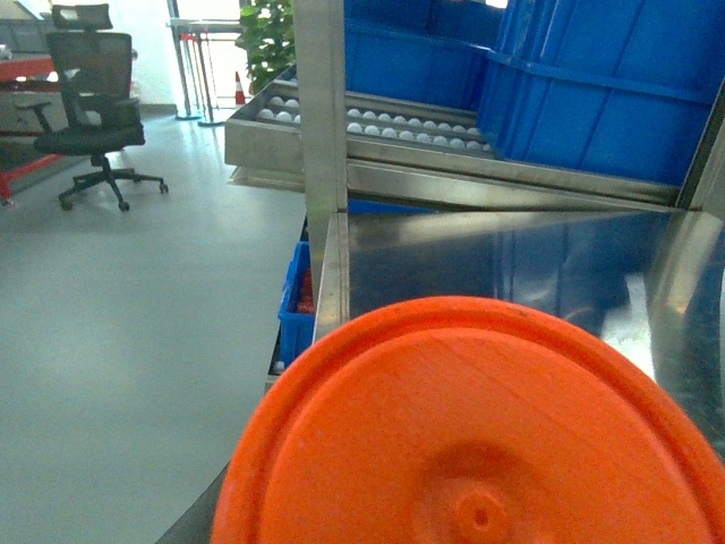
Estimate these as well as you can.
<question>Is the spot at (x=435, y=133) more remote from the camera than the orange disc at (x=476, y=430)? Reply YES or NO.</question>
<answer>YES.</answer>
<question>What's the camera-distance offset of the spot at (x=436, y=185) beyond the spot at (x=470, y=428)? I need it in centimetres.</question>
<answer>The spot at (x=436, y=185) is farther by 65.2 cm.</answer>
<question>The spot at (x=300, y=54) is it farther from camera than the spot at (x=367, y=105)? Reply YES or NO.</question>
<answer>NO.</answer>
<question>Depth reading at the spot at (x=312, y=177)? I need it in centimetres.</question>
<answer>It's roughly 70.0 cm from the lens.</answer>
<question>what depth is the spot at (x=363, y=349) at
I need it in centimetres.</question>
<answer>That's 8.3 cm.</answer>
<question>Distance between the orange disc at (x=476, y=430) and the spot at (x=470, y=428) please
I need it in centimetres.</question>
<answer>0.1 cm</answer>
<question>Calculate the distance from the spot at (x=436, y=185) to the spot at (x=312, y=177). I need it in centimetres.</question>
<answer>About 19.8 cm, straight-line.</answer>
